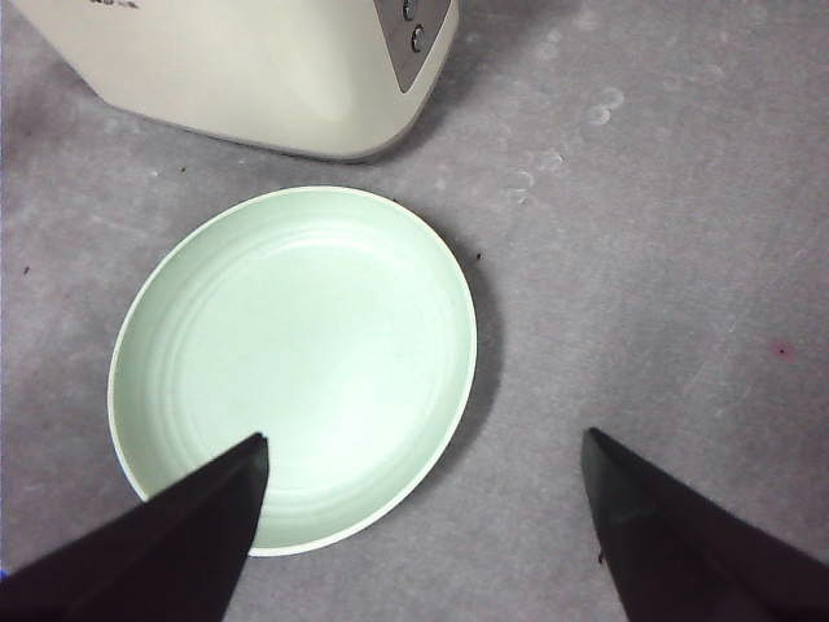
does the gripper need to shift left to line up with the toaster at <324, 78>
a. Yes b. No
a
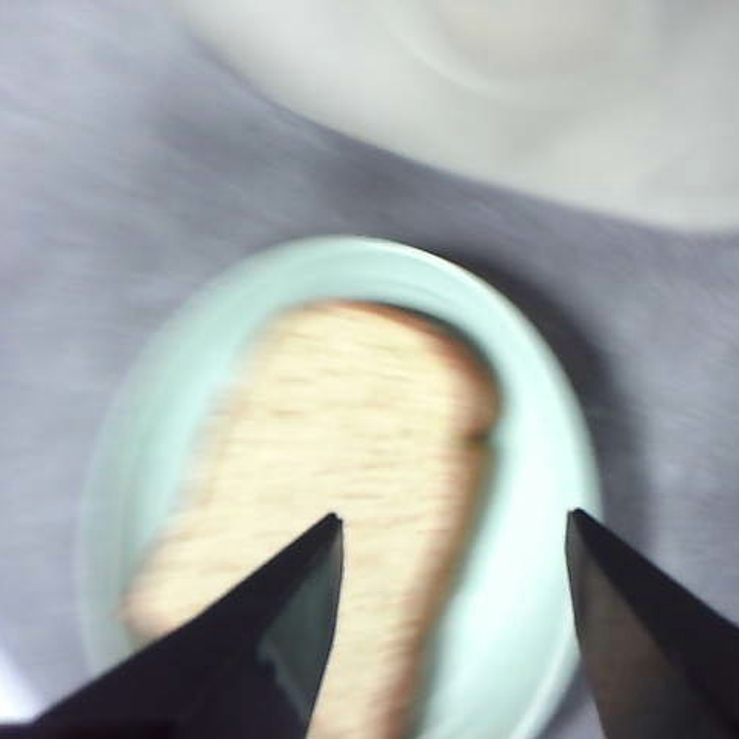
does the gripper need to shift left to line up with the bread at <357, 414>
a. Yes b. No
a
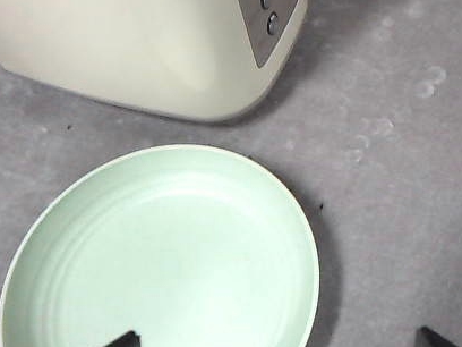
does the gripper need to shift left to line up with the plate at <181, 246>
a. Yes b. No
a
